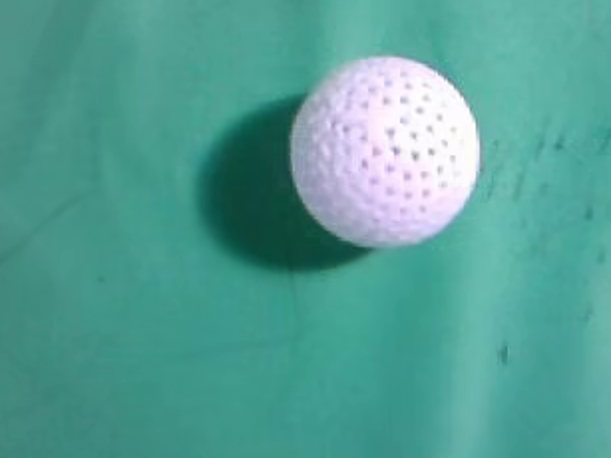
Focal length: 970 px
Next, the distance between the ball at (x=387, y=150) and the spot at (x=393, y=68).
=> 0.8 inches.
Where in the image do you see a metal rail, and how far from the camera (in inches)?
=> Not visible.
distance from the spot at (x=289, y=371) to the spot at (x=184, y=94)?
=> 2.7 inches.
What distance separates the spot at (x=289, y=44) from the camera?
=> 9.2 inches.
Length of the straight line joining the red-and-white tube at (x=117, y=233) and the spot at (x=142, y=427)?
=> Not in frame.
